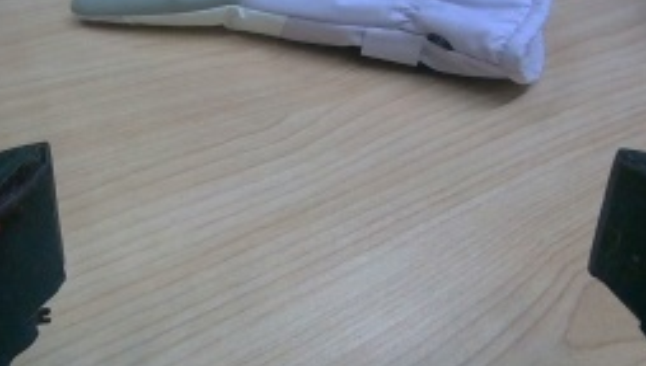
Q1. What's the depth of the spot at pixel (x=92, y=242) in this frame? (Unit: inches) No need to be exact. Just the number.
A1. 7

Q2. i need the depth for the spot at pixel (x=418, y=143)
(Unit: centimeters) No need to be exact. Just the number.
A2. 22

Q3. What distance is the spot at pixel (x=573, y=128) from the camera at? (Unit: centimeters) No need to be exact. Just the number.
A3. 24

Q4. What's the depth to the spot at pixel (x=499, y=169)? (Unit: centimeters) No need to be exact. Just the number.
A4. 21

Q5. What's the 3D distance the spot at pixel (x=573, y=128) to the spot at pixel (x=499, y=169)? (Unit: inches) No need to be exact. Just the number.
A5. 2

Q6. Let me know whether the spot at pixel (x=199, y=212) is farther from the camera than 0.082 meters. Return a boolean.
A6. True

